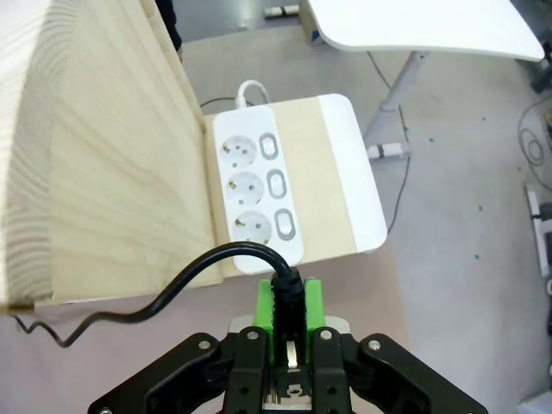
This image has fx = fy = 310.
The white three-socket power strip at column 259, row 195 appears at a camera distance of 12.1 inches.
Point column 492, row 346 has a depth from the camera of 46.7 inches.
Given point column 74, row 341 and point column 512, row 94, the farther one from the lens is point column 512, row 94.
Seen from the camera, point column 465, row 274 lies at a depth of 49.6 inches.
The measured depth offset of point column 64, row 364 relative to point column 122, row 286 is 9.4 inches.
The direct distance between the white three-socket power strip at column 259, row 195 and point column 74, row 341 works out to 13.4 inches.
